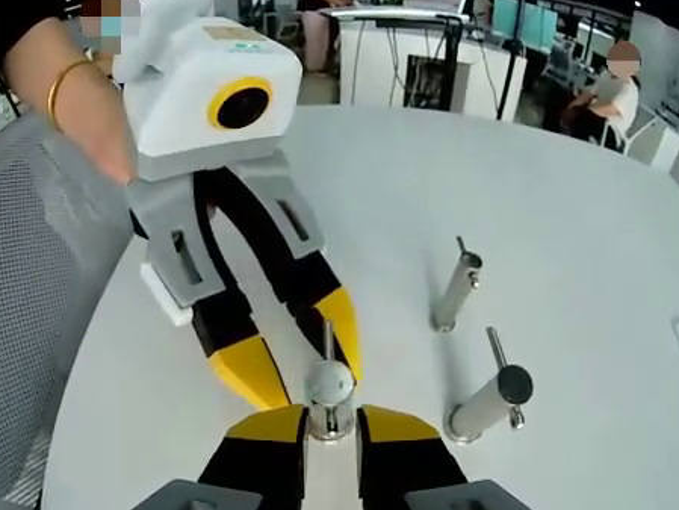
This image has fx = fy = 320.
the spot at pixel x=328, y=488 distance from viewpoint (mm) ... 136
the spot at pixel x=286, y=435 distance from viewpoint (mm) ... 87
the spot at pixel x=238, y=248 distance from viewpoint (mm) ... 257
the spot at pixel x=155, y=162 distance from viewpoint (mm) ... 110
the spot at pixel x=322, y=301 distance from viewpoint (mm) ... 151
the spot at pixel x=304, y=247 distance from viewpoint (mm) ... 158
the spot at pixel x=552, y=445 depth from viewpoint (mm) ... 144
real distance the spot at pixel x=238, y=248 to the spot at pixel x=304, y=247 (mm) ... 119
